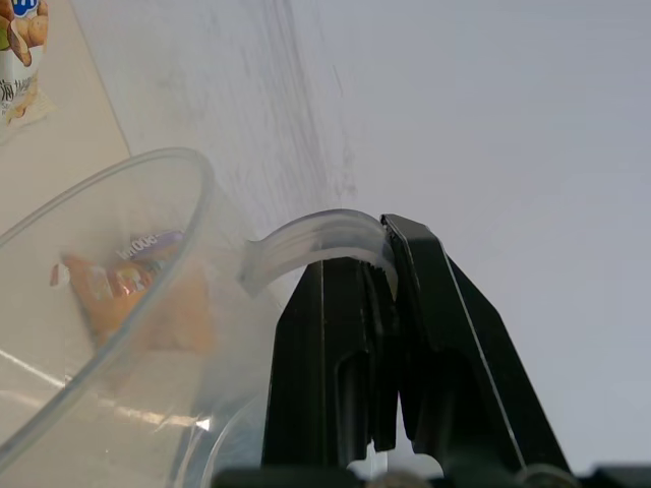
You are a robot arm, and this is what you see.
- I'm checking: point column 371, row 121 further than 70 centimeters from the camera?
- no
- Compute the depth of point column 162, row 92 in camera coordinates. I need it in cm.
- 53.2 centimeters from the camera.
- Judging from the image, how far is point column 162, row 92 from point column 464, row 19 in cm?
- Straight line: 38.7 centimeters.
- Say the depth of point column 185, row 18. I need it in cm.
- The depth is 50.4 centimeters.
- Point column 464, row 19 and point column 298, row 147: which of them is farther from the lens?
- Point column 298, row 147 is further away.
